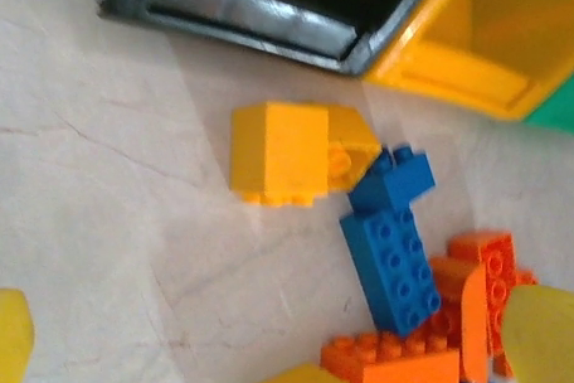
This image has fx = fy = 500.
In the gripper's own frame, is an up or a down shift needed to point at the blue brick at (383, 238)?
down

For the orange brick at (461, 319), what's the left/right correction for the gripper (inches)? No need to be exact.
4 inches right

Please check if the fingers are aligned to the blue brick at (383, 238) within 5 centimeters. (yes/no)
no

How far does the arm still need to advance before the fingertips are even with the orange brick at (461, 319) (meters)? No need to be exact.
0.11 meters

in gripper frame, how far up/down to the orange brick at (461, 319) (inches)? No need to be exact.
5 inches down

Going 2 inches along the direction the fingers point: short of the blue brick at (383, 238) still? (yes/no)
yes

